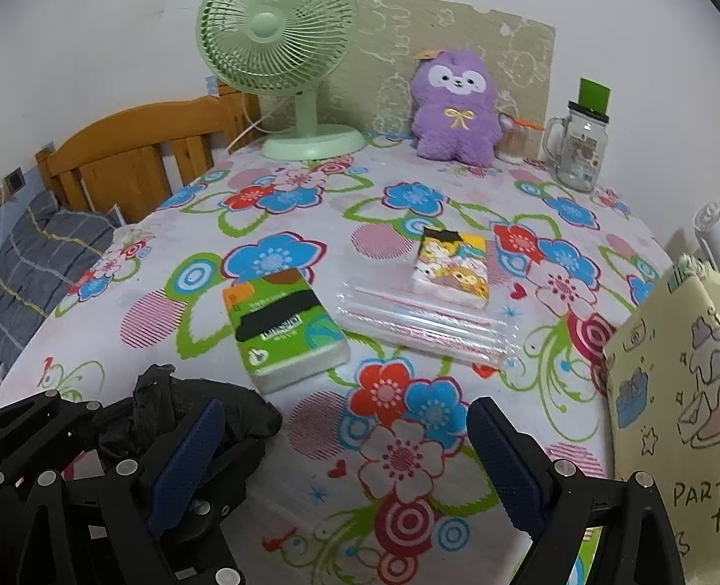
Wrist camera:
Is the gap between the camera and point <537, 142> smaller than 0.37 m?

no

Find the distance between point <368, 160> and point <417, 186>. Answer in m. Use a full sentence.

In the real scene, point <368, 160> and point <417, 186> are separated by 0.114 m, point to point.

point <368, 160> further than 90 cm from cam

no

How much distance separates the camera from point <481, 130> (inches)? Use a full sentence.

In this image, the depth of point <481, 130> is roughly 15.9 in.

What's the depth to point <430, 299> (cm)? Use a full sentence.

The camera sees point <430, 299> at a depth of 18.1 cm.

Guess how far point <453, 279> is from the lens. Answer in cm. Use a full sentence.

The camera is separated from point <453, 279> by 19.4 cm.

